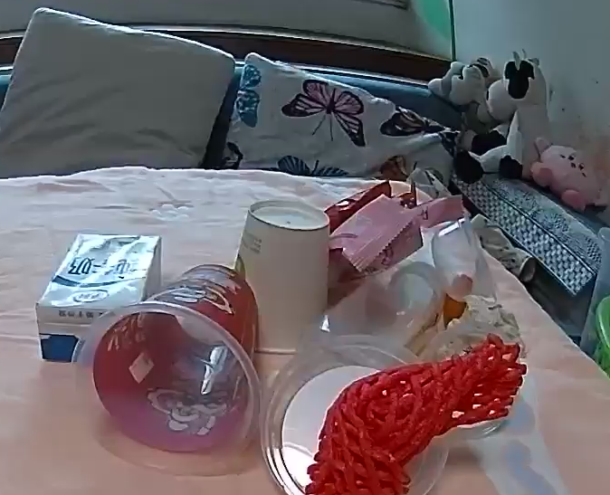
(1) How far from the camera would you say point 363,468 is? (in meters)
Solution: around 0.220 metres
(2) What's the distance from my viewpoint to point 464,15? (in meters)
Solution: around 1.719 metres
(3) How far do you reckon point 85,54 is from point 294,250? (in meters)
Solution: around 1.055 metres
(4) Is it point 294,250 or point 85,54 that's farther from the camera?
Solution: point 85,54
